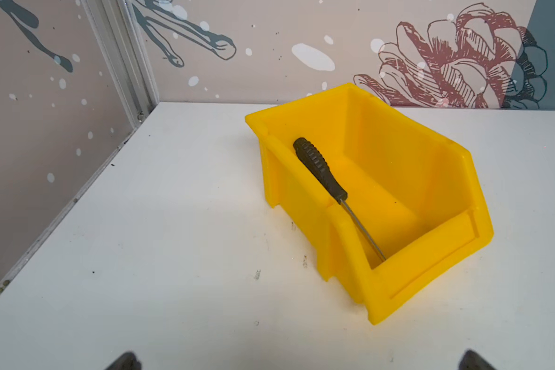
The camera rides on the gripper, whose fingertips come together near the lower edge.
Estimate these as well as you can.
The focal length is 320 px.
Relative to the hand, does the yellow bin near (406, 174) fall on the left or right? The answer is right.
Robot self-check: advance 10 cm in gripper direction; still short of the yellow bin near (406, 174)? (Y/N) Y
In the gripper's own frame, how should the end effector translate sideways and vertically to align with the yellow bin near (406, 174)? Go 10.3 cm right and 3.4 cm down.
